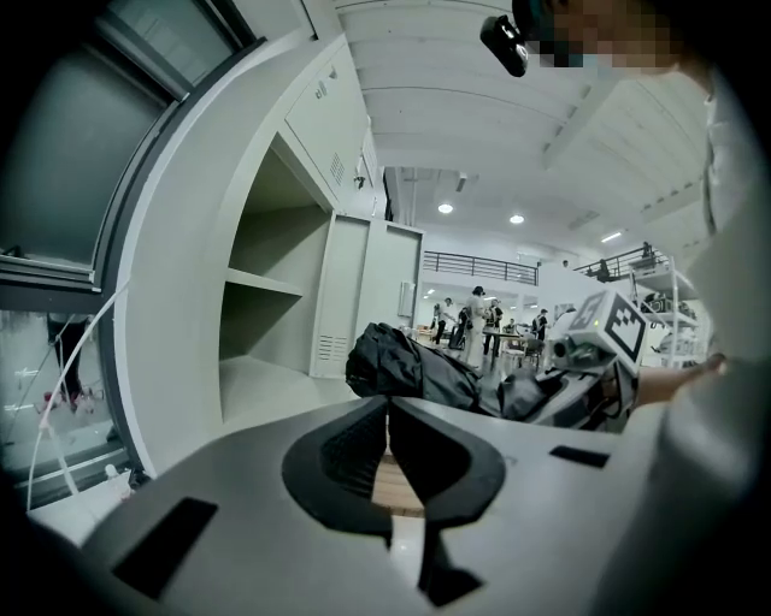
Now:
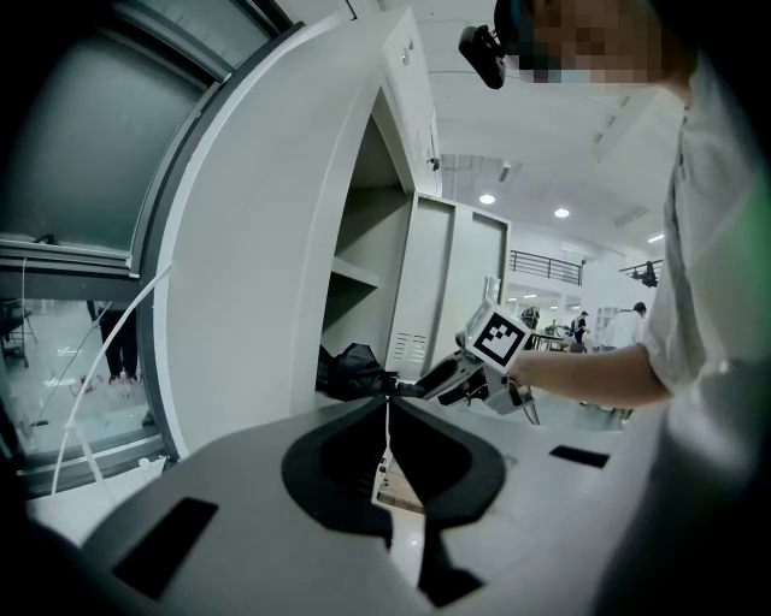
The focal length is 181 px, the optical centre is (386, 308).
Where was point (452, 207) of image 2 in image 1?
[367, 222]
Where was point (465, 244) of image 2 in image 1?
[379, 255]
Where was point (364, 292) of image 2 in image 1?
[292, 301]
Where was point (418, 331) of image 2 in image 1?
[339, 333]
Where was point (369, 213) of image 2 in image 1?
[299, 230]
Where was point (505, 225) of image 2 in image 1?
[420, 235]
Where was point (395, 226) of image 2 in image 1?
[318, 241]
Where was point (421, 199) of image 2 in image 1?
[338, 216]
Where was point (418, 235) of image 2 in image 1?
[336, 248]
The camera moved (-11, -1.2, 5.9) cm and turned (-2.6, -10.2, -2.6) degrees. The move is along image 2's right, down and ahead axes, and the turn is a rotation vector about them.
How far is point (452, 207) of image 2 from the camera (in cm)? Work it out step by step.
In image 1: (367, 222)
Lens distortion: too large to triangulate
Depth ≈ 37.5 cm
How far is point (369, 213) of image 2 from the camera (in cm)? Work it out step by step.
In image 1: (299, 230)
Lens distortion: too large to triangulate
Depth ≈ 41.4 cm
